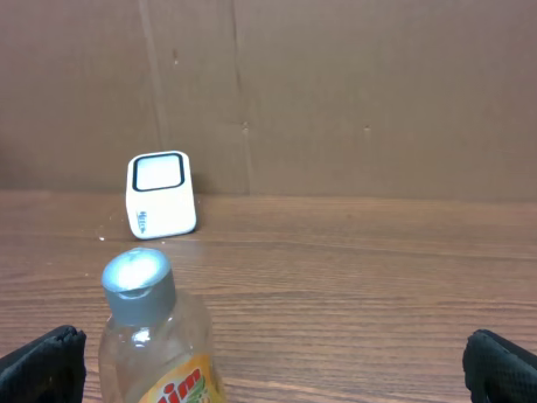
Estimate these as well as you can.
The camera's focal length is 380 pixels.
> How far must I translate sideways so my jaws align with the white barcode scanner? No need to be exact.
Left: 17cm
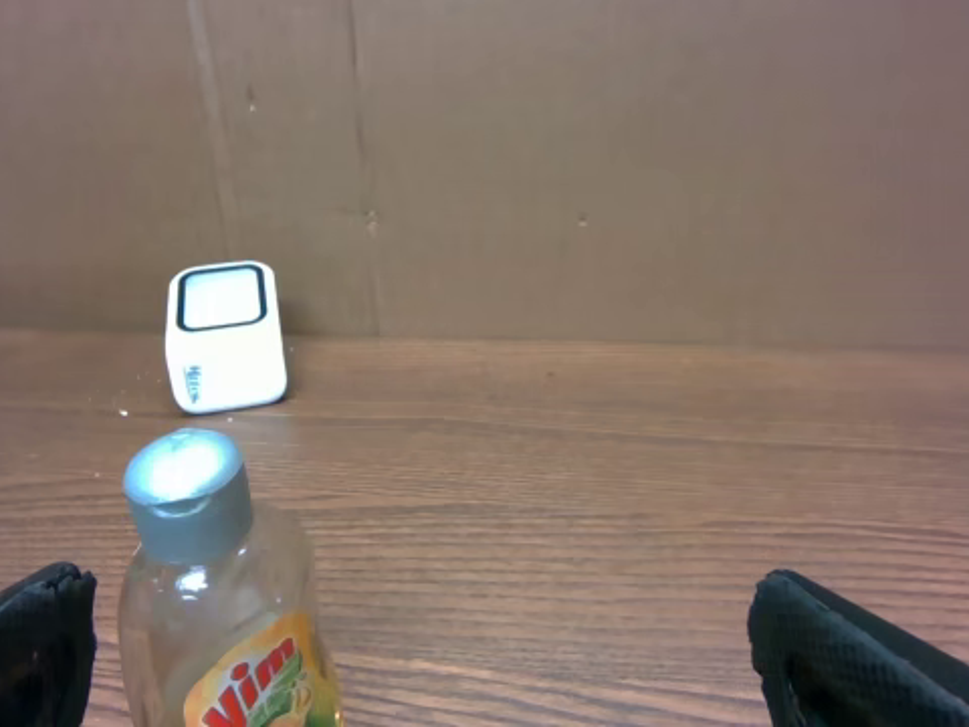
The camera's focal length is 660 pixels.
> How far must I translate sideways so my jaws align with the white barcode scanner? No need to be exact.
Left: 17cm
